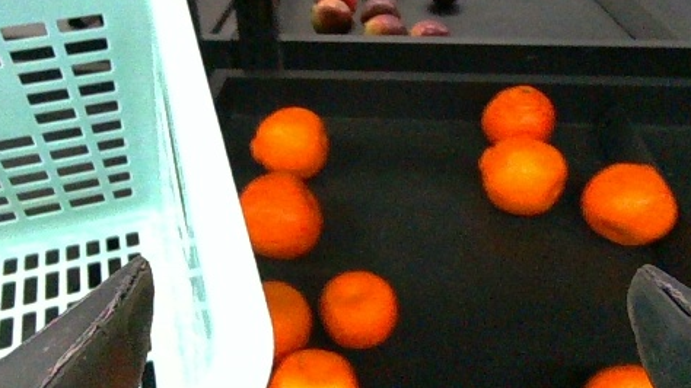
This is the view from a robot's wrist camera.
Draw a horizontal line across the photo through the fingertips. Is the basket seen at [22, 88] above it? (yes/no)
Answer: yes
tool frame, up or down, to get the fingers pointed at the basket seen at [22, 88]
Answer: down
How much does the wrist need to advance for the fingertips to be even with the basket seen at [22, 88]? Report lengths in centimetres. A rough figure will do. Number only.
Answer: 24
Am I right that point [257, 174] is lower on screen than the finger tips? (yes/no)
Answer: no
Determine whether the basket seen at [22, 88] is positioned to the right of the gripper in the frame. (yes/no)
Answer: no
